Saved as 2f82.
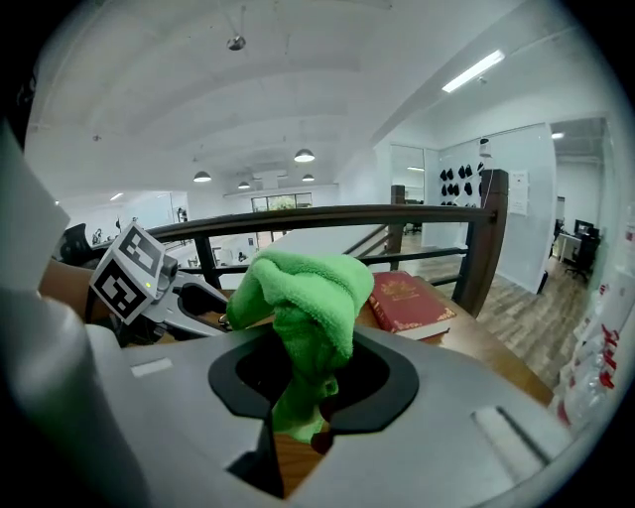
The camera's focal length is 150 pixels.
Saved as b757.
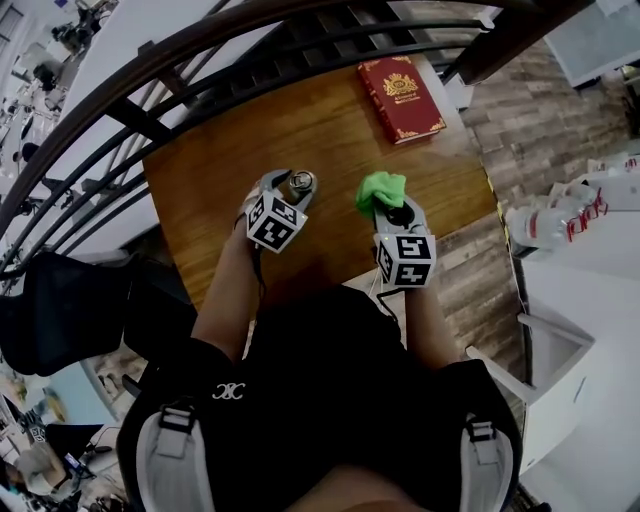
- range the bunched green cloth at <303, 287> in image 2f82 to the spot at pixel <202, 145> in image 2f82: 5.4m
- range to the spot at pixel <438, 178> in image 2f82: 2.8m
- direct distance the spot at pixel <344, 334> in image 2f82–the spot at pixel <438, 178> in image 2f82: 4.3m
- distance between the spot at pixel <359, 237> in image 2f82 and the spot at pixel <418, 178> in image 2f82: 2.6m
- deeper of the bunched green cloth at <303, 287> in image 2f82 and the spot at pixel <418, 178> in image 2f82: the spot at pixel <418, 178> in image 2f82
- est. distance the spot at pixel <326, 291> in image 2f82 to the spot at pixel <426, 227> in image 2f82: 4.0m
